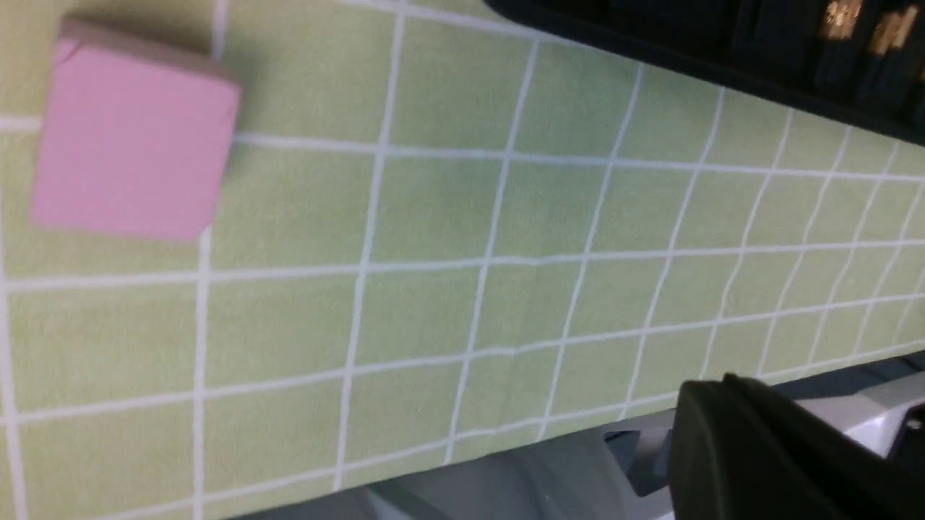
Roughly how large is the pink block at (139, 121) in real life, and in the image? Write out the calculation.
Physical size ≈ 4.6 cm
Edges: (119, 234), (153, 42)
Size in pixels = √((153 - 119)² + (234 - 42)²) = 195 px
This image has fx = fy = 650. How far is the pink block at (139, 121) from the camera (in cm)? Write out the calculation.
Depth = focal length · physical size / size in pixels = 650 · 4.6 / 195 = 15.3 cm
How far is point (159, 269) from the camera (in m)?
0.185
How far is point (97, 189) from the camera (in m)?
0.148
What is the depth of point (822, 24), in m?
0.275
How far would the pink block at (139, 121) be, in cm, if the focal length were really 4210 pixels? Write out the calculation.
Depth = focal length · physical size / size in pixels = 4210 · 4.6 / 195 = 99.3 cm
